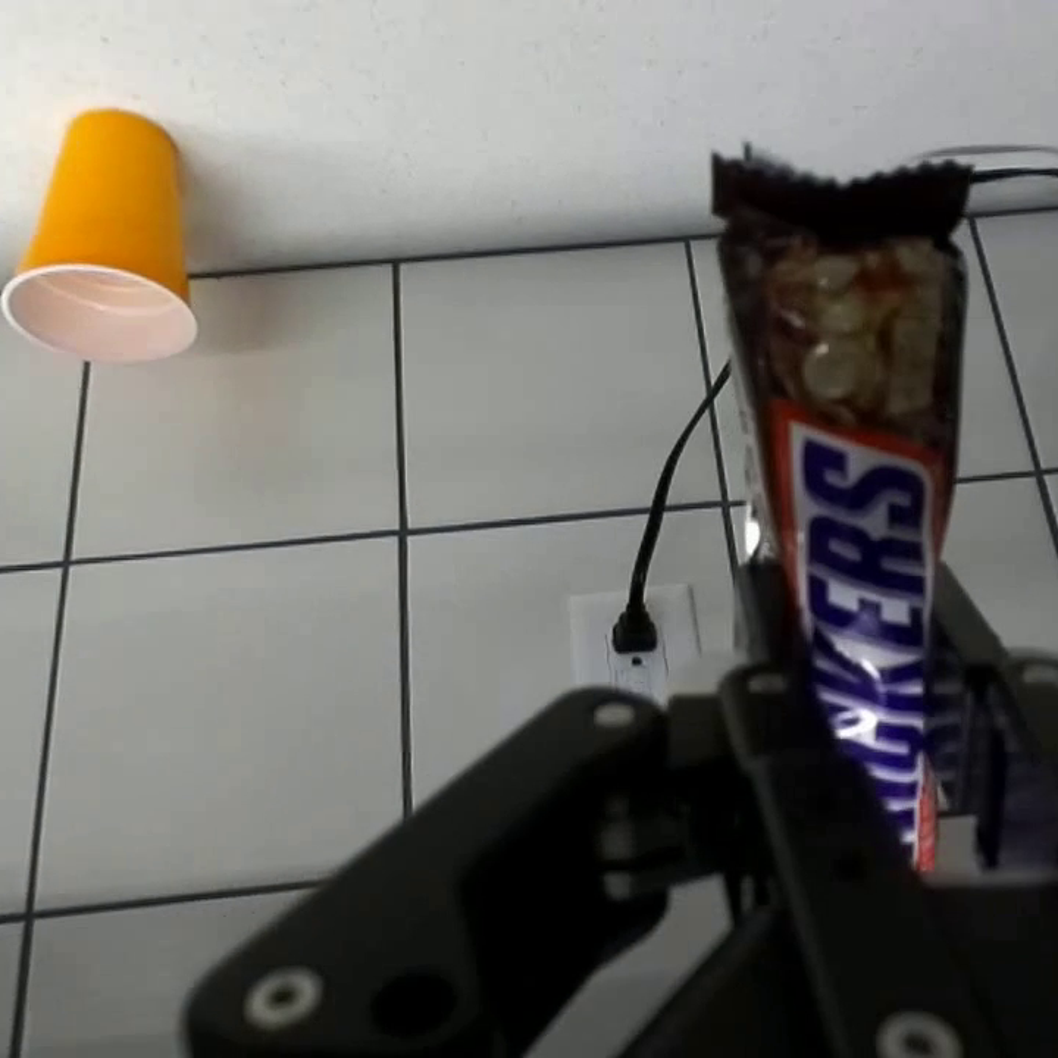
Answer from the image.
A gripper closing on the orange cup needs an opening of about 7.6 centimetres.
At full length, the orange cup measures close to 13.1 centimetres.
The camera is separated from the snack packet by 13.7 centimetres.
